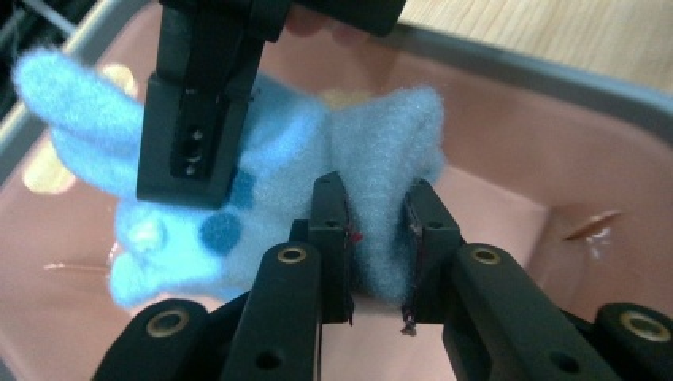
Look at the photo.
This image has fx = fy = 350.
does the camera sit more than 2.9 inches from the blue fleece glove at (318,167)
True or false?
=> true
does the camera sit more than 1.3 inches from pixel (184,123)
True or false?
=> true
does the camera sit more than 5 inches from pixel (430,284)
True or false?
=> false
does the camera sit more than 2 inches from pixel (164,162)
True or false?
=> true
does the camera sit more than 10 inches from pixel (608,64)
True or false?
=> false
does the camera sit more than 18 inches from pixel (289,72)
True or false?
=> false
